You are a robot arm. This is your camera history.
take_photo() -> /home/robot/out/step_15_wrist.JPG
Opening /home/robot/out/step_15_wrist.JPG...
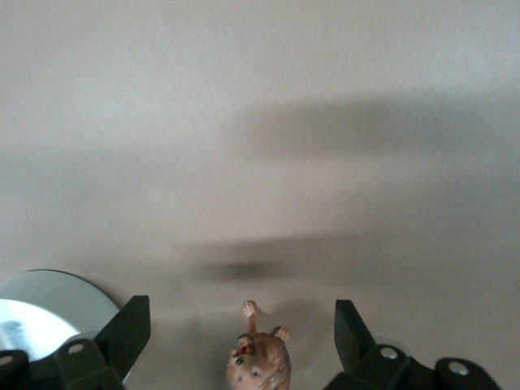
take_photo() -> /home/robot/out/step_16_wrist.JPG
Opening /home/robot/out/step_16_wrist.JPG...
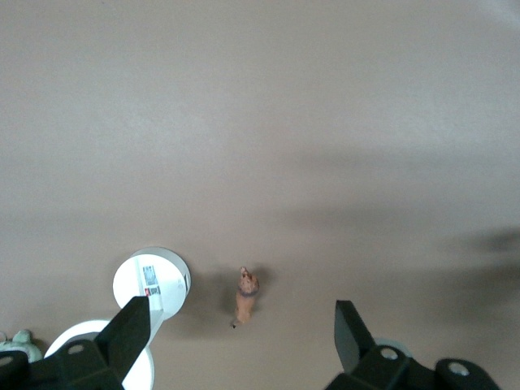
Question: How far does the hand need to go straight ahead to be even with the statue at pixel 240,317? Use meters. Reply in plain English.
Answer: Roughly 0.324 meters ahead of the tips.

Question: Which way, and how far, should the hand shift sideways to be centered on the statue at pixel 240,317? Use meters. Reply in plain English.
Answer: 0.025 meters left to line up with the statue at pixel 240,317.

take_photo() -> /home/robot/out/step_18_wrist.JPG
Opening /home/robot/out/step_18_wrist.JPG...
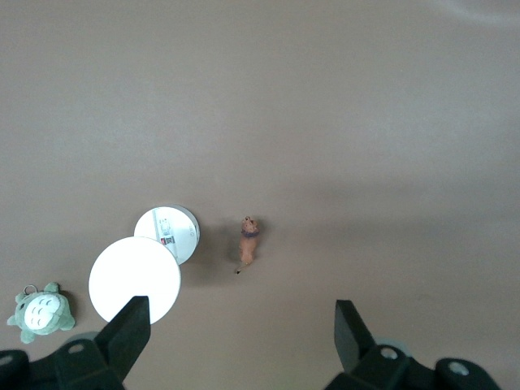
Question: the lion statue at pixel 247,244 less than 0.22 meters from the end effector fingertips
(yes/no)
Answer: No.

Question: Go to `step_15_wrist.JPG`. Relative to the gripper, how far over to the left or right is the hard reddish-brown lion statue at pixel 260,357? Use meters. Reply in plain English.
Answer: 0.009 meters right, roughly.

